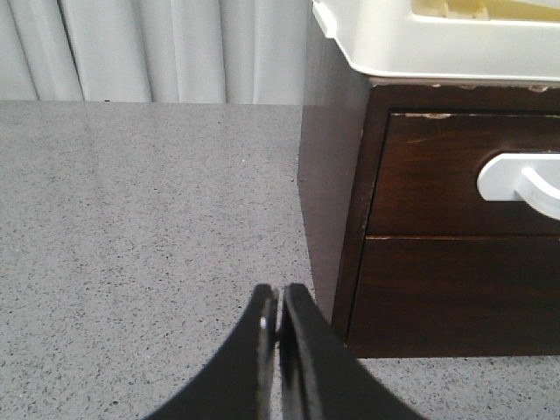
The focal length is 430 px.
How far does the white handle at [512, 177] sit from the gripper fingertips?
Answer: Distance is 7.1 inches.
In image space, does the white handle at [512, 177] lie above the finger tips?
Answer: Yes.
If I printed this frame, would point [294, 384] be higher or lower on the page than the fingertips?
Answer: In the frame, point [294, 384] appears lower than the fingertips.
